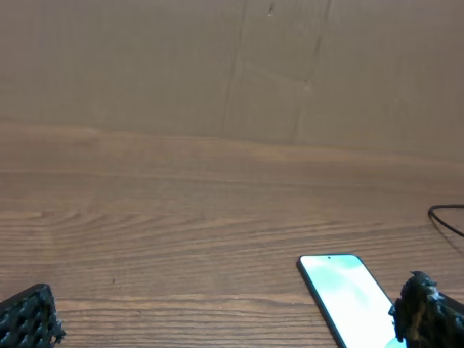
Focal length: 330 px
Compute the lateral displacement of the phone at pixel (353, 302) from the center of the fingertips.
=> Right: 13.1 centimetres.
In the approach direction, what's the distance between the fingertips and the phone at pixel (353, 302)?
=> Around 16.7 centimetres.
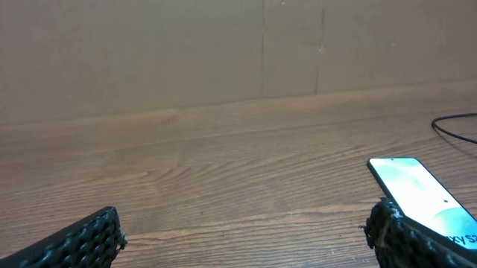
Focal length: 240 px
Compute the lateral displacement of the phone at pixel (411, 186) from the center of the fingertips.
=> Right: 23.2 centimetres.
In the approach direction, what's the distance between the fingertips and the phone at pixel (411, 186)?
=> Around 18.9 centimetres.
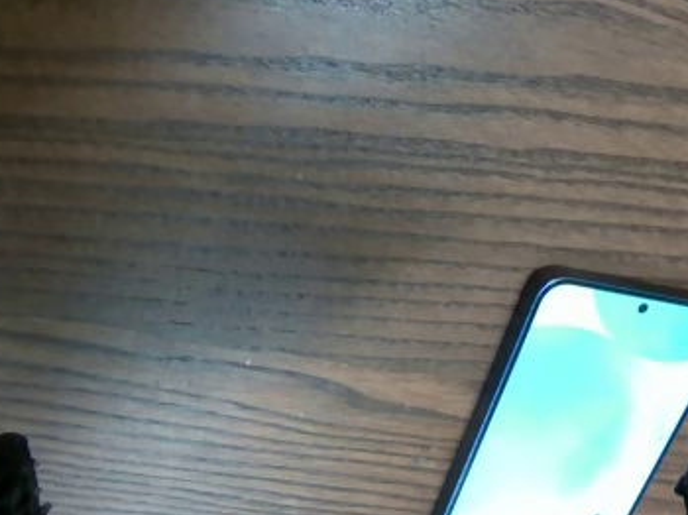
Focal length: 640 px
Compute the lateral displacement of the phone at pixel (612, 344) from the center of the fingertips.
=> Right: 8.5 centimetres.
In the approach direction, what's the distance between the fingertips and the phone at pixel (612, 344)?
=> Around 9.9 centimetres.
